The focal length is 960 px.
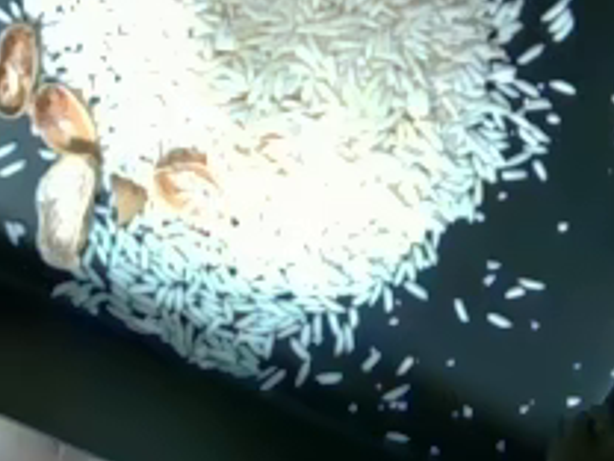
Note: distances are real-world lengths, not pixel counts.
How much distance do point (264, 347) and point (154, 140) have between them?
5.7cm

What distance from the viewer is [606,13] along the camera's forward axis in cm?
21.7

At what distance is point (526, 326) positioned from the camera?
0.24 metres

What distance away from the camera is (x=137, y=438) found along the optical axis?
20.2 centimetres

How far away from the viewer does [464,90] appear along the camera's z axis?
0.22 meters

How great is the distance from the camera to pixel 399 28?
0.690 feet

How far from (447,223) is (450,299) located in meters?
0.02

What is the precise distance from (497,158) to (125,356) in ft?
0.32

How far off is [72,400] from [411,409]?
0.281 ft

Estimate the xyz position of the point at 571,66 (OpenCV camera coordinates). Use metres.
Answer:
(0.060, -0.038, 0.220)

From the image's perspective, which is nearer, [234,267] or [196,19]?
[196,19]

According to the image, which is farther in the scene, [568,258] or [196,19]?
[568,258]

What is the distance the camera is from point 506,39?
0.21 meters

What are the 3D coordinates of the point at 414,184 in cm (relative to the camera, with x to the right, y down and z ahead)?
(2.4, -1.1, 22.3)

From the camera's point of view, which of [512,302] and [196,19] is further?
[512,302]

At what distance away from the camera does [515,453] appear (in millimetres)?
253

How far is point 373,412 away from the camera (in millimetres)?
243

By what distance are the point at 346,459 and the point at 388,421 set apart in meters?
0.01

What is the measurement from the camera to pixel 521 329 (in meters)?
0.24

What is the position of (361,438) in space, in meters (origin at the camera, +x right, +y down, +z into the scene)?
(0.013, 0.050, 0.244)

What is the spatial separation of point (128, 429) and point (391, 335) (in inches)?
2.67
